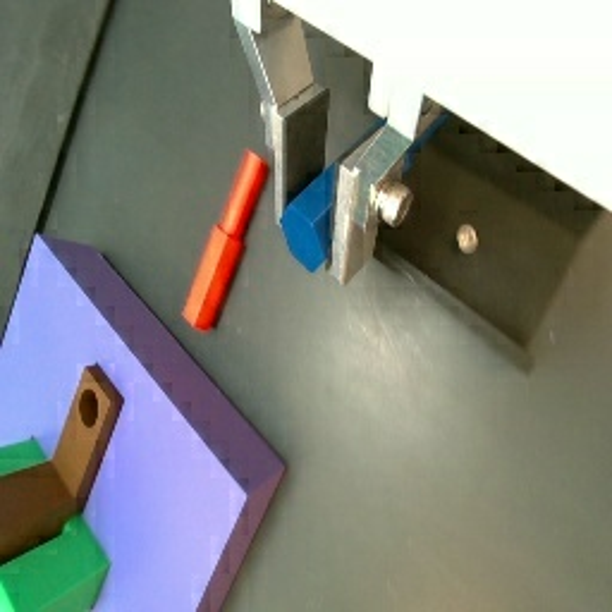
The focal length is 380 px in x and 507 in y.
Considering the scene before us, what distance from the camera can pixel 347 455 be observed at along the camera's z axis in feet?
0.783

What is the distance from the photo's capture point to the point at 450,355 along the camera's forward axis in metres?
0.216

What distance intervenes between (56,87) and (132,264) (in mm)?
147

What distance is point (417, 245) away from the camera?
219 millimetres

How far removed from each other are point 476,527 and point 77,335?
27.5 cm

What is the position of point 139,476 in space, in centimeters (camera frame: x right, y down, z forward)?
(-10.2, 8.1, 23.8)

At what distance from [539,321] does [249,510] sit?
178 mm

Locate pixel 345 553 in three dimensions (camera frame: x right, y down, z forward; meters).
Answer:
(0.030, 0.117, 0.237)

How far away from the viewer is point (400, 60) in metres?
0.077

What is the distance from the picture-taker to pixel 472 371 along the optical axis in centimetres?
21.1

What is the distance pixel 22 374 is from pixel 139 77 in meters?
0.208

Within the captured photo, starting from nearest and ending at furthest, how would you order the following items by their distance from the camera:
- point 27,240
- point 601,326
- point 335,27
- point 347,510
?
point 335,27 < point 601,326 < point 347,510 < point 27,240

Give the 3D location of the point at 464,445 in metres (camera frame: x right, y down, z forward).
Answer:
(0.094, 0.059, 0.212)

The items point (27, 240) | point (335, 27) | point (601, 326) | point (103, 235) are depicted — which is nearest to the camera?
point (335, 27)

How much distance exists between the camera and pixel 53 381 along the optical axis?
0.275m

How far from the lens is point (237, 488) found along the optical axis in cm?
20.9

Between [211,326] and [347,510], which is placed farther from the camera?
[211,326]

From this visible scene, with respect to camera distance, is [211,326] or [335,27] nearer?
[335,27]

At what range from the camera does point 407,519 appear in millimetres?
223

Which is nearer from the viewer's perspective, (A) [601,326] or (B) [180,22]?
(A) [601,326]

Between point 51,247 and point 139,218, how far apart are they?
0.222ft

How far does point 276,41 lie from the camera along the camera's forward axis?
12.1 cm

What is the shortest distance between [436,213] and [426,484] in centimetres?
11.9
